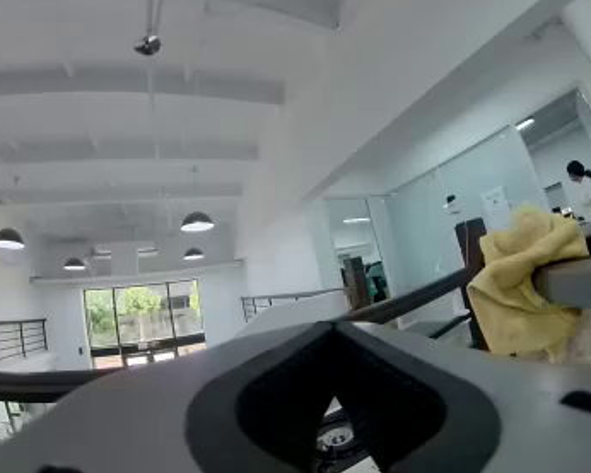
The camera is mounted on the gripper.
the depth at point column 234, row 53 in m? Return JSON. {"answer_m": 2.45}
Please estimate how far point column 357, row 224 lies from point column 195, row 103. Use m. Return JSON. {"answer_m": 3.01}
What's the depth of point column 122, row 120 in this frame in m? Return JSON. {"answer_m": 2.97}
